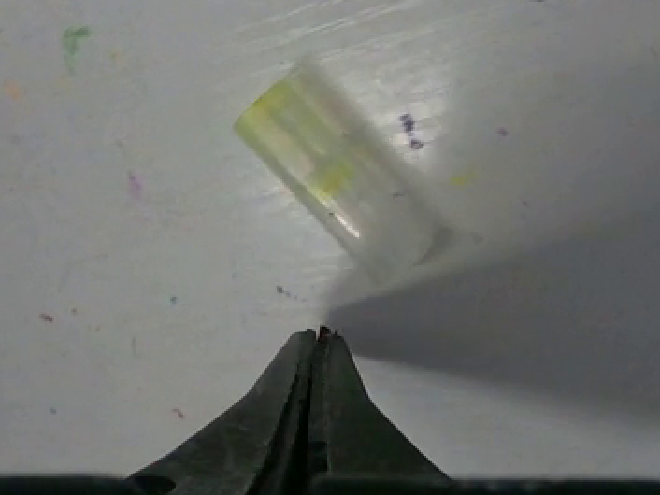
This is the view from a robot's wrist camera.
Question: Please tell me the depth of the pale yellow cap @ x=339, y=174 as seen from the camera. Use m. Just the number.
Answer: 0.134

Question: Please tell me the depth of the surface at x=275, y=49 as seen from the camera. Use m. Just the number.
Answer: 0.126

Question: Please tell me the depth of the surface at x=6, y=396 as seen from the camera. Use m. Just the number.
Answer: 0.218

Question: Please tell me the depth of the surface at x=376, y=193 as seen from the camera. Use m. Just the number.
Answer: 0.132

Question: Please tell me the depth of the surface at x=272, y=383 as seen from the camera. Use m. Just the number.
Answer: 0.115

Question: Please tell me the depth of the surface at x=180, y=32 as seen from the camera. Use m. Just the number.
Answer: 0.133

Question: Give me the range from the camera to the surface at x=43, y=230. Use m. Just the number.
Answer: 0.174

